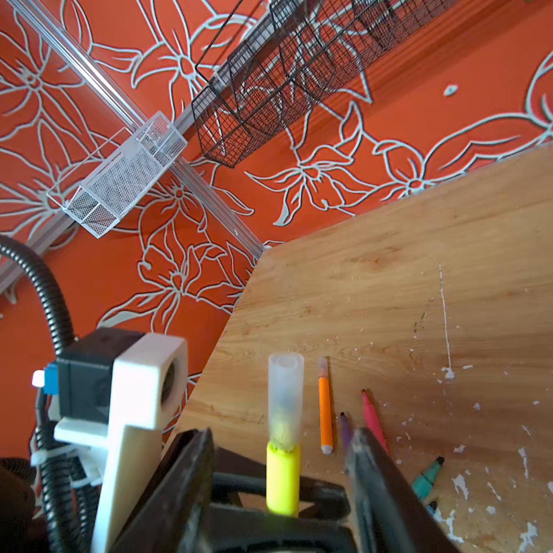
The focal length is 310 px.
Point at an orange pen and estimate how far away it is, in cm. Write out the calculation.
Location: (326, 415)
Edge pixels: (322, 356), (327, 454)
Apparent size = sqrt((327 - 322)^2 + (454 - 356)^2) = 98 px
Real size ≈ 13.7 cm
Depth = focal length * real size / apparent size = 310 * 13.7 / 98 = 43.3 cm
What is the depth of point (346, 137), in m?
0.635
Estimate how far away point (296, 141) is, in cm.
68.6
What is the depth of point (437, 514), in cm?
28.9
